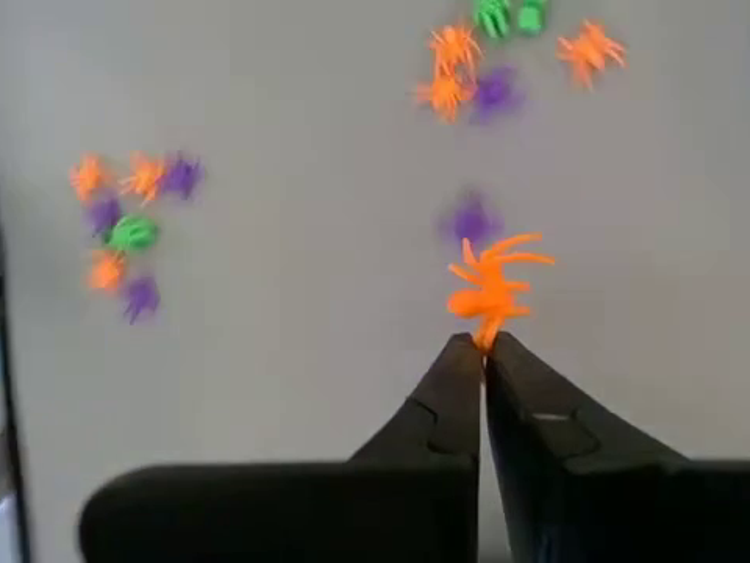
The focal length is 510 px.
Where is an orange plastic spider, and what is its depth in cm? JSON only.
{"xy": [583, 52], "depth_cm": 26.1}
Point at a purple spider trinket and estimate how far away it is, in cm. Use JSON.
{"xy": [497, 100], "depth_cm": 27.0}
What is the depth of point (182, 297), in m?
0.310
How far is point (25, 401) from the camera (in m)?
0.333
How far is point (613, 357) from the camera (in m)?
0.248
